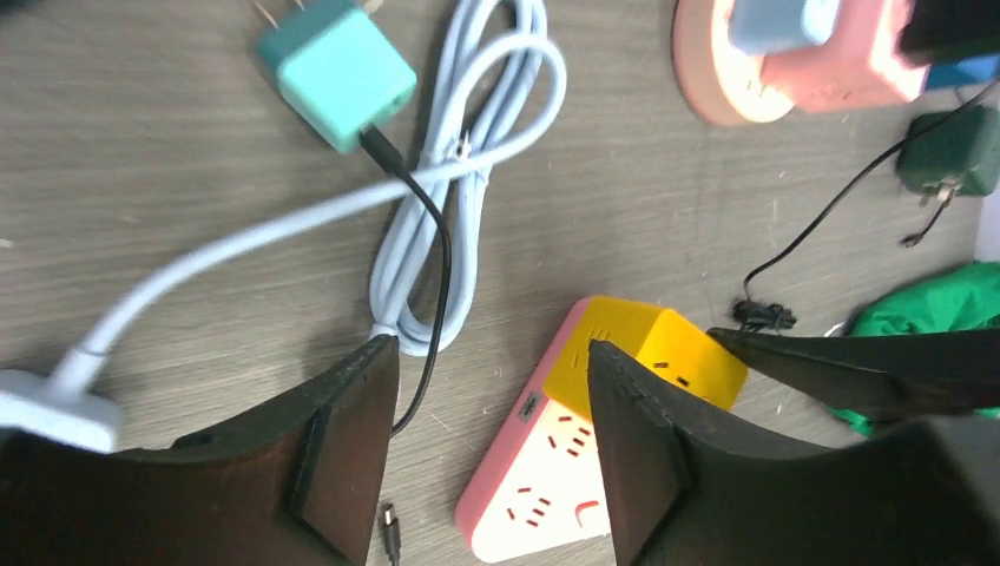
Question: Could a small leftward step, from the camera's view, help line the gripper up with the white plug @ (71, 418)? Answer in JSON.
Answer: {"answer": "yes"}

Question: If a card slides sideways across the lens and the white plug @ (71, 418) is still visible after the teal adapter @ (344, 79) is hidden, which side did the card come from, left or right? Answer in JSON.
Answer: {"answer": "right"}

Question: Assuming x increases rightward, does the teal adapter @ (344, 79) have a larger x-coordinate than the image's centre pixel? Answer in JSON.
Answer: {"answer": "no"}

